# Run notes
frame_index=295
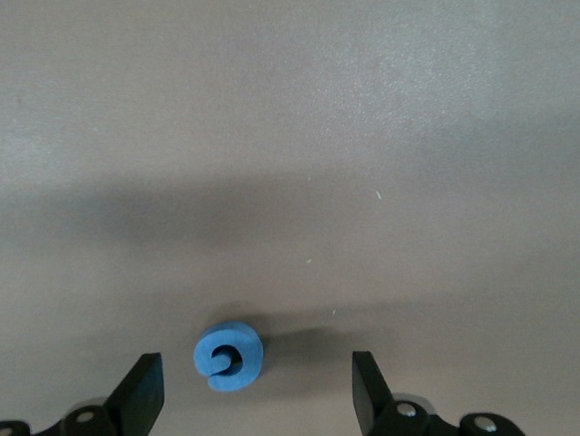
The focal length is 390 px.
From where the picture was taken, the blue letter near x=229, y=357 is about seven inches away.
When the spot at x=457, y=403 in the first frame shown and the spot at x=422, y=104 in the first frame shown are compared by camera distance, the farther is the spot at x=457, y=403 in the first frame shown.
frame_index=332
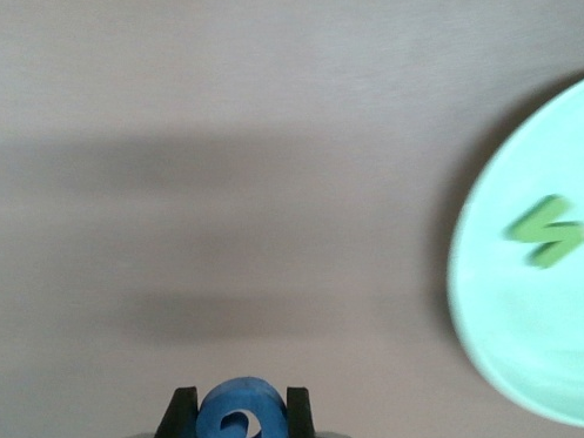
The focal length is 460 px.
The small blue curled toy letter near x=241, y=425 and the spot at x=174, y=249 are five inches apart.
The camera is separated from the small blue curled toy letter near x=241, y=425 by six inches.
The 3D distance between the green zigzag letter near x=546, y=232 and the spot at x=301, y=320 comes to six inches.
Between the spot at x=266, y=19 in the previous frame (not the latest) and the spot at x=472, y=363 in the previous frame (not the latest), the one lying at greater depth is the spot at x=472, y=363 in the previous frame (not the latest).
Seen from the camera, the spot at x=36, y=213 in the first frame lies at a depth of seven inches.
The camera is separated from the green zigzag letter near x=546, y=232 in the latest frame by ten inches.
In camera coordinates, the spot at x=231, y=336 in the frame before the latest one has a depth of seven inches.
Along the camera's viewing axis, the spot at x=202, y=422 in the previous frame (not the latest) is eight inches out.
